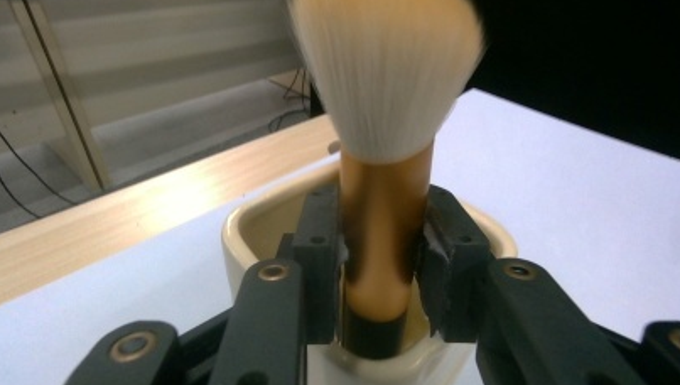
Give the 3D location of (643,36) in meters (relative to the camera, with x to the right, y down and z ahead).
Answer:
(0.566, -0.291, 0.674)

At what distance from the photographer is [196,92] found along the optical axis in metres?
1.426

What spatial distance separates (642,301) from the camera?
247 mm

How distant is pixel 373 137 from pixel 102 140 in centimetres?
158.8

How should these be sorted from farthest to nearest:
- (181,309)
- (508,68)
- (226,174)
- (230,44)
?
(230,44) → (508,68) → (226,174) → (181,309)

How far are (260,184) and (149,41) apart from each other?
1.139 m

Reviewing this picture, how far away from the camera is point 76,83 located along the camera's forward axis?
3.652 ft

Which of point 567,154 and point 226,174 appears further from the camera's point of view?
point 567,154

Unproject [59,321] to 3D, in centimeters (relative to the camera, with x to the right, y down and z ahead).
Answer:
(-15.8, 7.3, 20.6)

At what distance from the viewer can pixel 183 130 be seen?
1563 millimetres

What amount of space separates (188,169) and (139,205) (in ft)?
0.208

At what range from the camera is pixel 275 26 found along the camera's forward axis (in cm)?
157.6

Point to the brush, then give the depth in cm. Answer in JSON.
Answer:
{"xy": [383, 157], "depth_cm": 8.0}

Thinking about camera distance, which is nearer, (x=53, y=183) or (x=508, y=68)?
(x=508, y=68)

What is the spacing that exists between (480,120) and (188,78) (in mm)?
1232

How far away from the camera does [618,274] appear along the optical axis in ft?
0.871

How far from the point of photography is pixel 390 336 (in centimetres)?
9.9

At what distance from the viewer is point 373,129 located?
77 mm
